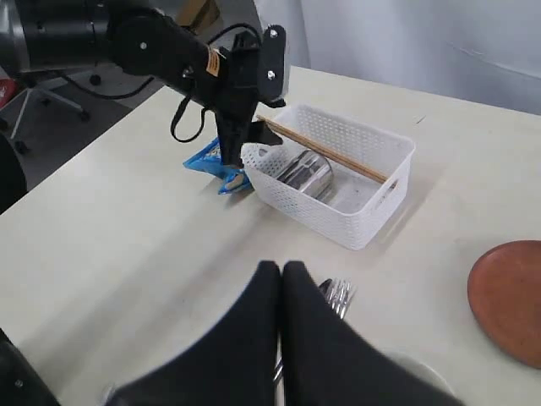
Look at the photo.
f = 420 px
- What depth would a depth sensor at the camera report for the spot at pixel (313,337)?
- 76 mm
- Is the spot at pixel (62,106) in front of the spot at pixel (510,186), as seen from the camera? Reply YES or NO.
- NO
- Range to the spot at pixel (395,152)?
- 560 mm
- What's the camera's distance to the spot at pixel (117,319)?
- 569 mm
- Please determine how far apart the spot at pixel (395,152) and the spot at pixel (311,166) are.
- 114 mm
- Range to the spot at pixel (311,166)?
- 586 mm
